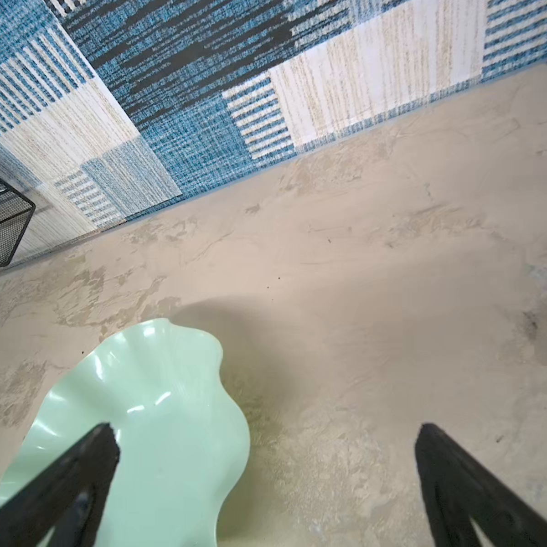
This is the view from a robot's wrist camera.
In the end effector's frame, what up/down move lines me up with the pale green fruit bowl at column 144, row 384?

Move the gripper 14.6 centimeters down.

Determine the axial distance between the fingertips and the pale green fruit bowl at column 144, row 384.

16.5 centimeters.

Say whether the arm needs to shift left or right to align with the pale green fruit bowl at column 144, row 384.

Left, no doubt.

